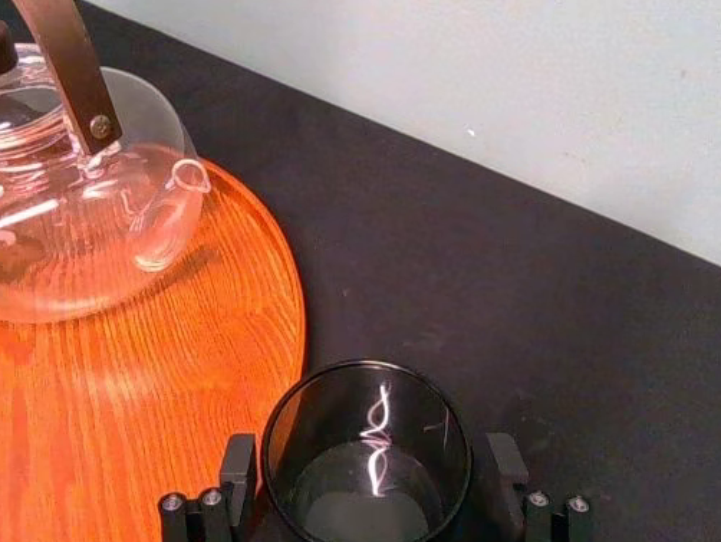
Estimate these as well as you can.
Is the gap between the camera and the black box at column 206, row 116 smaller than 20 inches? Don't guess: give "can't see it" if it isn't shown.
can't see it
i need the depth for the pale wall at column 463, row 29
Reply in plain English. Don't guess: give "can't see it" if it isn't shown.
The distance between the lens and the pale wall at column 463, row 29 is 13.1 inches.
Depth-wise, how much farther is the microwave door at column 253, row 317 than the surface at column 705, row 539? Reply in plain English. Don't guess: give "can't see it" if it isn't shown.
can't see it
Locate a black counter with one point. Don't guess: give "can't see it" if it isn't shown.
column 578, row 345
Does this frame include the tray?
Yes
